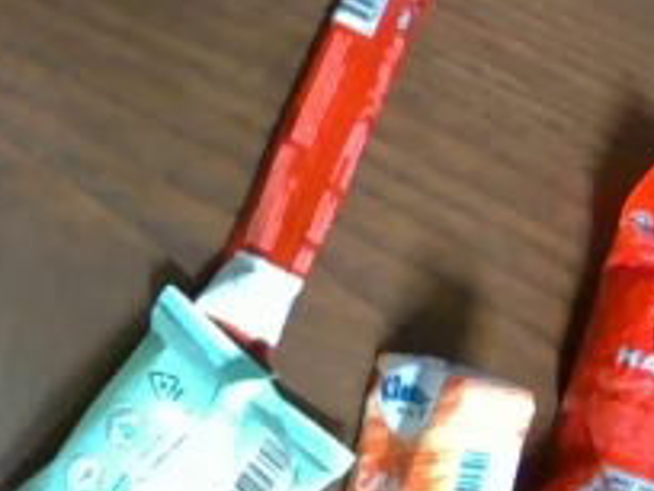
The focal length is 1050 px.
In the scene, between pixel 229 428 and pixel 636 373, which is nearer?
pixel 229 428

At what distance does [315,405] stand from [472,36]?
0.14 metres

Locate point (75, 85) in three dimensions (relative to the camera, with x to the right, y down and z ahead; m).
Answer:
(-0.082, -0.052, 0.330)

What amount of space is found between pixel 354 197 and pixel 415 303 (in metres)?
0.04

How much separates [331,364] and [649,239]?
11.1 cm

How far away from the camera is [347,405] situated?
0.37 m

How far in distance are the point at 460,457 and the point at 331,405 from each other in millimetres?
55

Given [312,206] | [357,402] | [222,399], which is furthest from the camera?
[357,402]

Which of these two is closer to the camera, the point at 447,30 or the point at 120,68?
the point at 120,68

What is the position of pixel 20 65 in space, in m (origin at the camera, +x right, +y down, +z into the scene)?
(-0.098, -0.058, 0.323)

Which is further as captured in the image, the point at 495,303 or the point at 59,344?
the point at 495,303

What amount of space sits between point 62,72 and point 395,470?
0.17 meters

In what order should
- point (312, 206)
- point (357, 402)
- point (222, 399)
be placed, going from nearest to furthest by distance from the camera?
point (222, 399), point (312, 206), point (357, 402)

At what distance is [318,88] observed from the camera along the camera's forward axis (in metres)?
0.35

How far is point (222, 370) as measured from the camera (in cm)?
33.3

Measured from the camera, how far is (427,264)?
380 millimetres

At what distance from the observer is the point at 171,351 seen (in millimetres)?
326

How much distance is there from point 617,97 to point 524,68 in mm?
38

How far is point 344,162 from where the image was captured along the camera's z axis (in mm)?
356

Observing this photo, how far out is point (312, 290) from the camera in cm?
36.5

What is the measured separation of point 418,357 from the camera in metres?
0.36

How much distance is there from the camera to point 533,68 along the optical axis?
39.2cm

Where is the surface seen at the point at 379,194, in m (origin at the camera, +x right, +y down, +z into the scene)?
(0.016, -0.018, 0.372)
